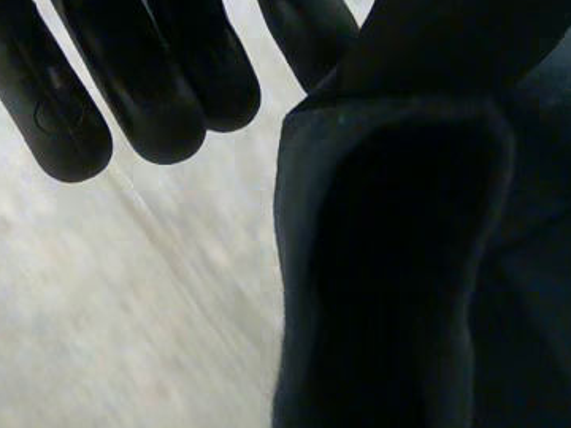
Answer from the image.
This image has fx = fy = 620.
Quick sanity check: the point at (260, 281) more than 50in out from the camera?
No.
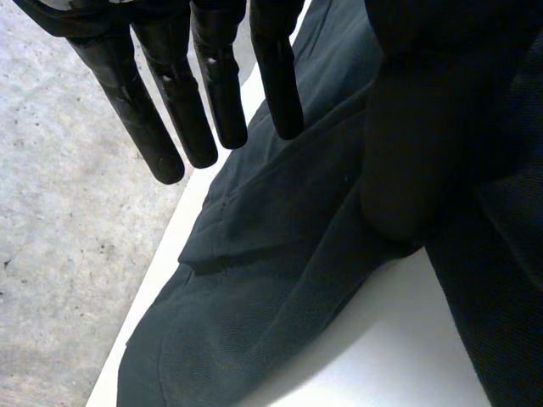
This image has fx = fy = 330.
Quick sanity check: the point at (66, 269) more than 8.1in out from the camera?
Yes.
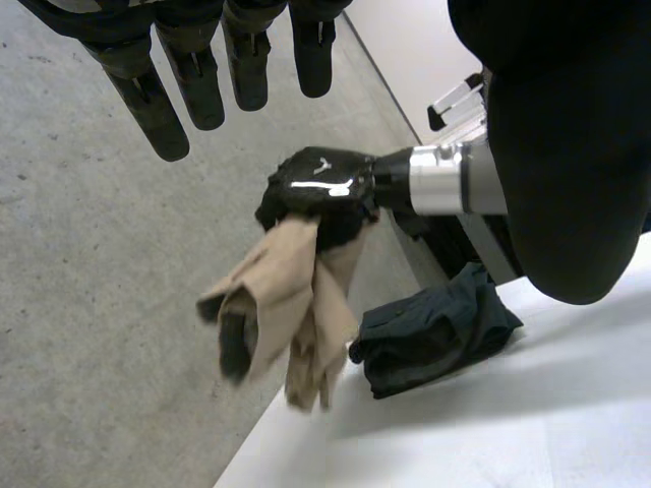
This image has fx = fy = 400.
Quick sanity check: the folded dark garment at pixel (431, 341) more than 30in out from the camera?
No.
